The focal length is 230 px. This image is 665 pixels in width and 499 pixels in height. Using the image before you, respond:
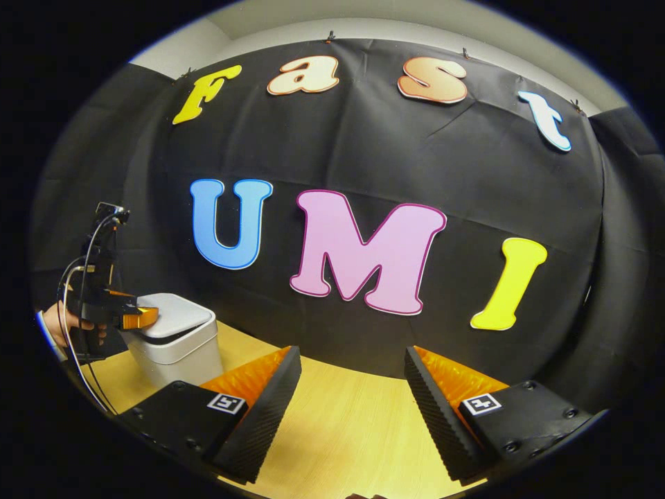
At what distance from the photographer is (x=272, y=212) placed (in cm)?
57.0

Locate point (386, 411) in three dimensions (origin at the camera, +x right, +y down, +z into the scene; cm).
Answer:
(14.5, 52.5, 44.9)

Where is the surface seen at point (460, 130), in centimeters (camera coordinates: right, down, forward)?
(30.9, -34.2, 40.1)

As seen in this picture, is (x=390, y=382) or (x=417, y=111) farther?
(x=390, y=382)

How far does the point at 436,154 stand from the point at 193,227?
0.788m

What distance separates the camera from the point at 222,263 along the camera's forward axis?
664 millimetres

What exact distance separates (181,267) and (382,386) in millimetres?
902

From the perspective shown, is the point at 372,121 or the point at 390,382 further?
the point at 390,382

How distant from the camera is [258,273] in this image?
2.091ft

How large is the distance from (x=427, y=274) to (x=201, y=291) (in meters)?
0.799

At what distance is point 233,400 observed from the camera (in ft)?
0.213

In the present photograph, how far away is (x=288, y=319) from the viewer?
0.660 m

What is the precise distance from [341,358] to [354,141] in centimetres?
73.9

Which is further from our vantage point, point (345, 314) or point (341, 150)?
point (345, 314)

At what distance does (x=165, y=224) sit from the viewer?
715mm

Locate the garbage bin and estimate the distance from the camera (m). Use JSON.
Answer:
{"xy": [178, 351], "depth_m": 0.302}

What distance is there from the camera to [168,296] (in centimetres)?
47.5

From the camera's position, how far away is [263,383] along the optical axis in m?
0.091
